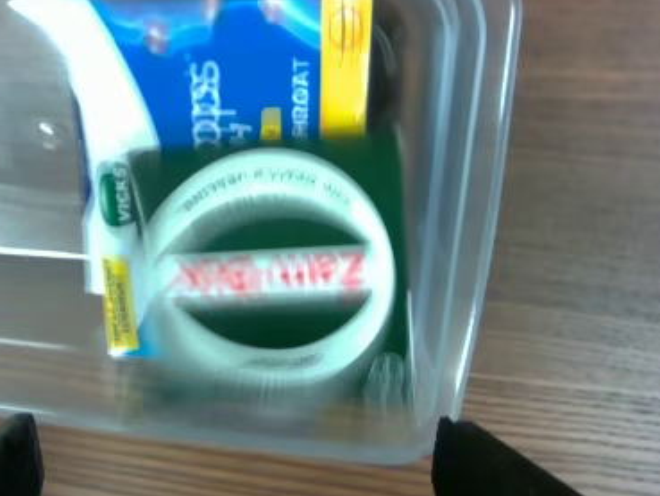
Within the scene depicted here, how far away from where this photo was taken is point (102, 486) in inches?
11.95

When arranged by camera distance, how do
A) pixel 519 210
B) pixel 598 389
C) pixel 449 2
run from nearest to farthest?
1. pixel 449 2
2. pixel 519 210
3. pixel 598 389

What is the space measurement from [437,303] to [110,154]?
151 mm

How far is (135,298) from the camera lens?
166mm

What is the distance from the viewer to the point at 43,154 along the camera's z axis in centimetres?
23.6

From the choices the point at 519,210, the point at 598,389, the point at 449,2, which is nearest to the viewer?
the point at 449,2

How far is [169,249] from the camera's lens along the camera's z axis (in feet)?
0.52

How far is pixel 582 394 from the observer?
264mm

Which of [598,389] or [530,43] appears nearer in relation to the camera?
[530,43]

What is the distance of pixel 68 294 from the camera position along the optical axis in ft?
0.85

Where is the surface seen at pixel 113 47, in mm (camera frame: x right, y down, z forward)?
(-56, -52, 144)

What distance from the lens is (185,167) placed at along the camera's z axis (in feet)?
0.50

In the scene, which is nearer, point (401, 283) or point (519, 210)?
point (401, 283)

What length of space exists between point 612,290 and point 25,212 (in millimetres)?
250

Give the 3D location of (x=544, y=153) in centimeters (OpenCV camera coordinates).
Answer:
(7.9, -3.6, 22.7)

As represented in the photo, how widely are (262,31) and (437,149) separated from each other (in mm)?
104

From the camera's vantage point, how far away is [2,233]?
0.25 metres

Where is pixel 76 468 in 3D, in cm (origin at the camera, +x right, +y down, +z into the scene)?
(-13.7, 11.9, 30.0)

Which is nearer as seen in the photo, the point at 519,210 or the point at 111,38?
the point at 111,38

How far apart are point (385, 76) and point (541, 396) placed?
153 millimetres

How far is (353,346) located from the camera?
0.15m

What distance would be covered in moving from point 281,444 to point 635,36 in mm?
224

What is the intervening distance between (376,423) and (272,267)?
15.1 centimetres
